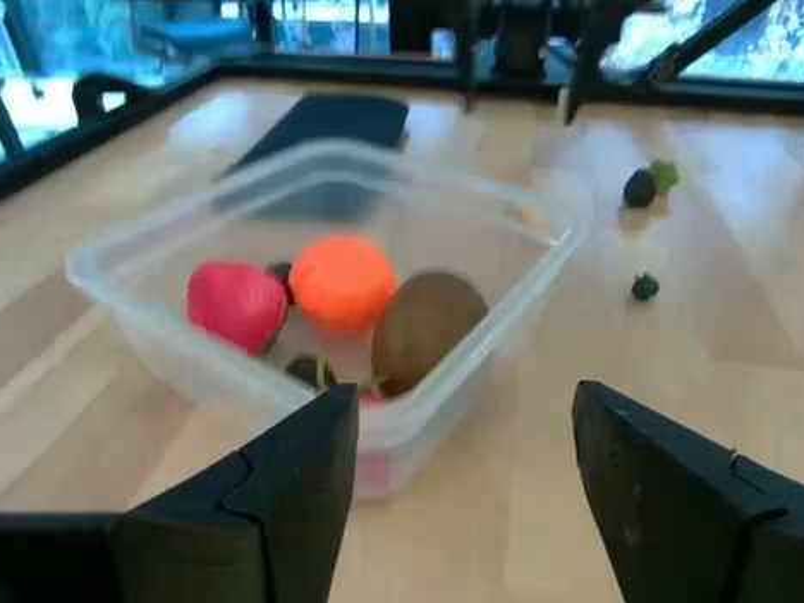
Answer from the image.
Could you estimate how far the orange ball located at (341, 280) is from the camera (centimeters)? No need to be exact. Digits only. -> 26
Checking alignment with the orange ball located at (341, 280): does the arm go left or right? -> left
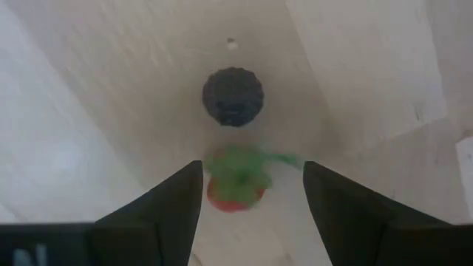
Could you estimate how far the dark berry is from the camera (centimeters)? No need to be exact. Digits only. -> 10
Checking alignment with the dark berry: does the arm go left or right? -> left
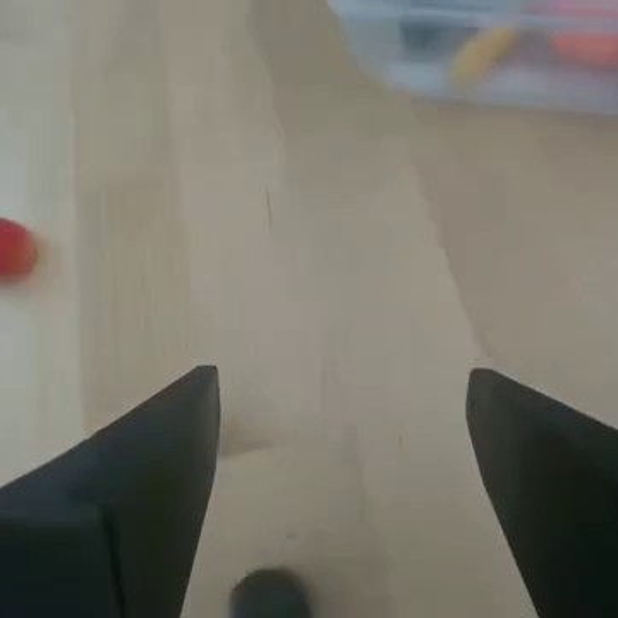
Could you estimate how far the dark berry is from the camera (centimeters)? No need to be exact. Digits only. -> 17
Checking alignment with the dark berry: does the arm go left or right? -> left
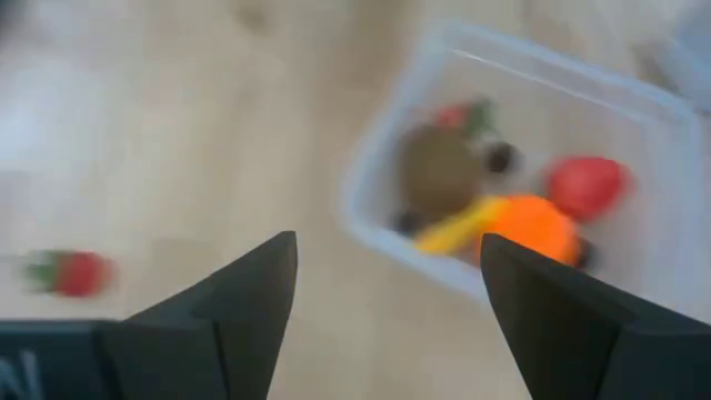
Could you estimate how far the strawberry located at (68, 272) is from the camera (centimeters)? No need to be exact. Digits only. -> 23
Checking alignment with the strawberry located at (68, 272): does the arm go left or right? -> left
